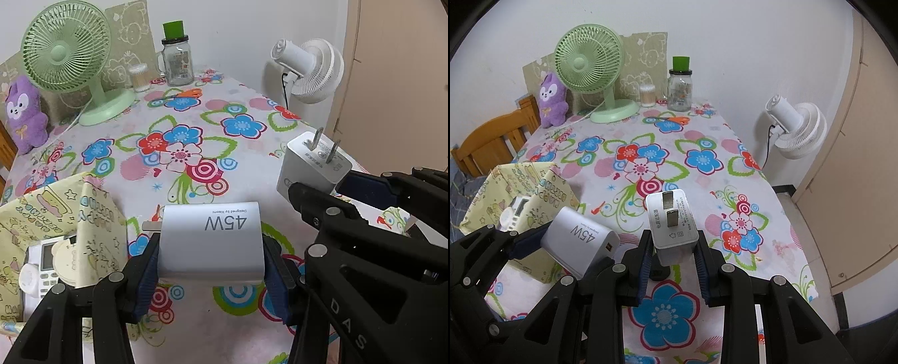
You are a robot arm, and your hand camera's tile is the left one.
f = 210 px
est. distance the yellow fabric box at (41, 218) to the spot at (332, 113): 148.5 centimeters.
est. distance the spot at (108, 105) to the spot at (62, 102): 20.7 centimeters.
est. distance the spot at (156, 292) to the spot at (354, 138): 137.5 centimeters.
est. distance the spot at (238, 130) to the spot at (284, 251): 23.2 centimeters.
